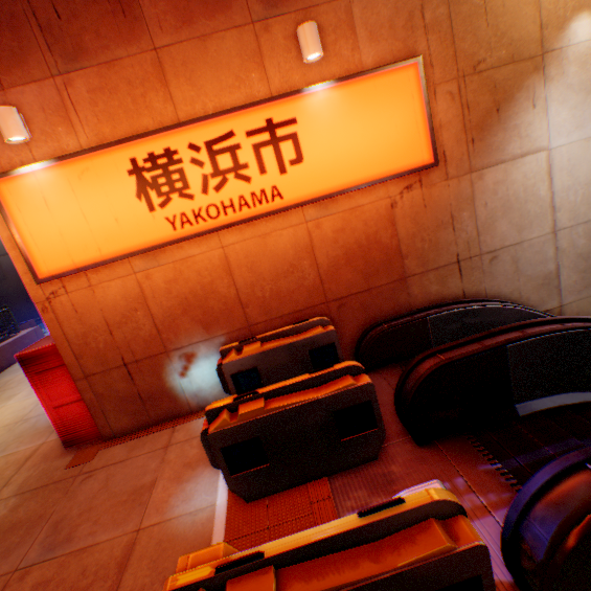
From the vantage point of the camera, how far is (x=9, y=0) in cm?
451

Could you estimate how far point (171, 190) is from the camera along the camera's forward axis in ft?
16.9

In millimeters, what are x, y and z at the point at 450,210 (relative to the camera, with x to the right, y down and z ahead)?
(2767, -1519, 6003)

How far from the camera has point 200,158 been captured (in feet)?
16.8

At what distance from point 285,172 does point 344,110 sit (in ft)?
4.31

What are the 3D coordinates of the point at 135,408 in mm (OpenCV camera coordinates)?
(-2953, 2080, 6161)

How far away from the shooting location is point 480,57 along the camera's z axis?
17.9ft

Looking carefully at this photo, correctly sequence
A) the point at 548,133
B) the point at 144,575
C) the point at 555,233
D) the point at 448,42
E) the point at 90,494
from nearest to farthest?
the point at 144,575 < the point at 90,494 < the point at 448,42 < the point at 548,133 < the point at 555,233

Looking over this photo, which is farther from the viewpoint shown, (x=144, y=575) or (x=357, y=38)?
(x=357, y=38)

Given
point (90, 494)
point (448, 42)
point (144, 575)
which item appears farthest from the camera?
point (448, 42)

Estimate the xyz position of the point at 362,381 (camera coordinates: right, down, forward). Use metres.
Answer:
(0.77, 0.99, 3.87)

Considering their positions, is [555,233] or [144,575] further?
[555,233]

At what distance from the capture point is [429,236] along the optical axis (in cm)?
607

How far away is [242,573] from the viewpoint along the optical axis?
2072 mm

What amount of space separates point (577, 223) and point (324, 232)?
4.86m

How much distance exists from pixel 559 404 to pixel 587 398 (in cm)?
40

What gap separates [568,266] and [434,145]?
3721 mm

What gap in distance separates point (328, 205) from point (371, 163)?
3.10 feet

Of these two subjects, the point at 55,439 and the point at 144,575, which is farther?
the point at 55,439

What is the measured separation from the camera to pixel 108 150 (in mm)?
4924

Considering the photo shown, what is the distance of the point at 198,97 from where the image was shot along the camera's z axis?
508cm

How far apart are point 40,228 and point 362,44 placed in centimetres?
572

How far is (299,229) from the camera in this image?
575 centimetres
